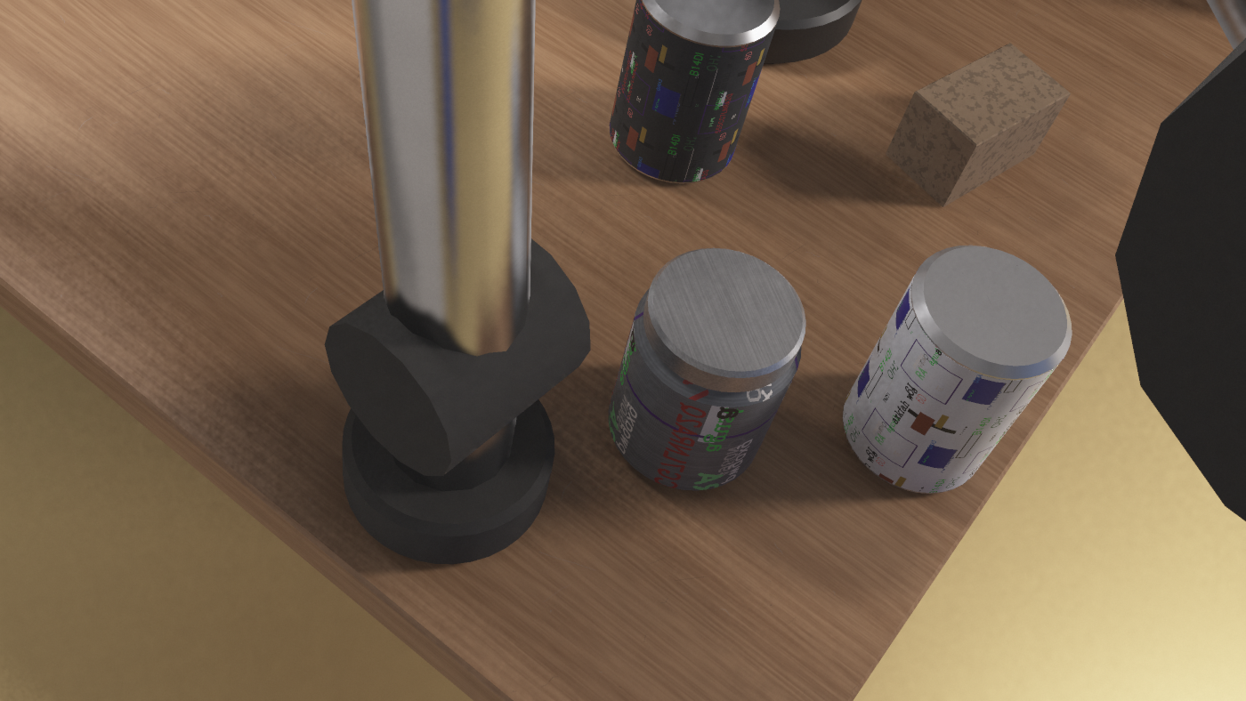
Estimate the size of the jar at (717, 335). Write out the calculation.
True size ≈ 11.5 cm
Endpoints: (649, 477), (755, 258)
Apparent size = √((755 − 649)² + (477 − 258)²) = 243 px
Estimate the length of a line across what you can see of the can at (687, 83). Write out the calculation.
True size ≈ 7.1 cm
Endpoints: (621, 69), (751, 97)
Apparent size = √((751 − 621)² + (97 − 69)²) = 133 px
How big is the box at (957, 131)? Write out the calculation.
True size ≈ 10.1 cm
Endpoints: (899, 166), (1051, 77)
Apparent size = √((1051 − 899)² + (166 − 77)²) = 176 px
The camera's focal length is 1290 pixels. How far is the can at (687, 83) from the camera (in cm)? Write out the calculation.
Distance from the camera = focal length × true size ÷ apparent size = 1290 × 7.1 ÷ 133 = 68.9 cm
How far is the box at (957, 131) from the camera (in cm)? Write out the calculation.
Distance from the camera = focal length × true size ÷ apparent size = 1290 × 10.1 ÷ 176 = 74.0 cm
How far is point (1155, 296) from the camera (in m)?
0.13
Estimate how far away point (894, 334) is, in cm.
58.7
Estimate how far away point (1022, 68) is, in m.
0.76
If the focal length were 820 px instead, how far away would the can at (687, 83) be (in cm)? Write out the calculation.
Distance from the camera = focal length × true size ÷ apparent size = 820 × 7.1 ÷ 133 = 43.8 cm
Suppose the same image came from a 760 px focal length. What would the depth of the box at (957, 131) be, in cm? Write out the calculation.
Distance from the camera = focal length × true size ÷ apparent size = 760 × 10.1 ÷ 176 = 43.6 cm
